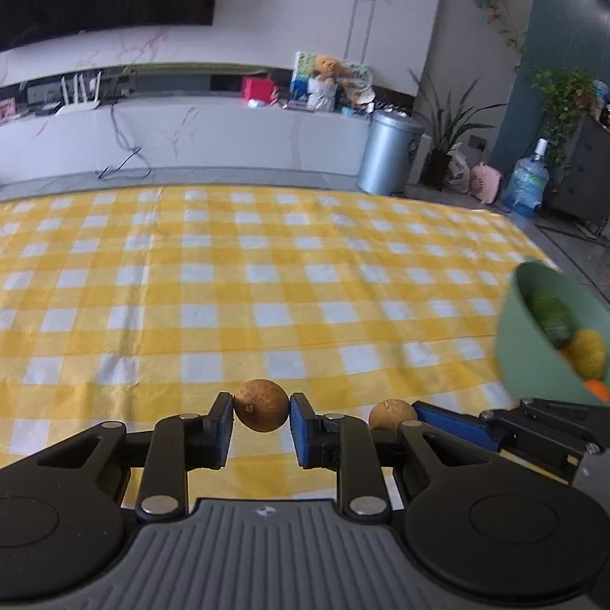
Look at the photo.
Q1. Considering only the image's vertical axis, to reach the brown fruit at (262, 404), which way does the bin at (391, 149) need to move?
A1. down

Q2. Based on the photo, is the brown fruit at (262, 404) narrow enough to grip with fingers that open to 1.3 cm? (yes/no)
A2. no

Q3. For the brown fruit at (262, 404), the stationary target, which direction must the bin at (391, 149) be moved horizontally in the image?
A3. left

